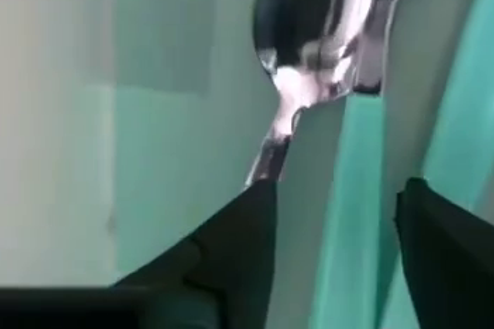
In the gripper's own frame, where vertically is the turquoise handle seen at (342, 317) compared with the gripper's line of pointing? No need to be exact.

Down by 4 cm

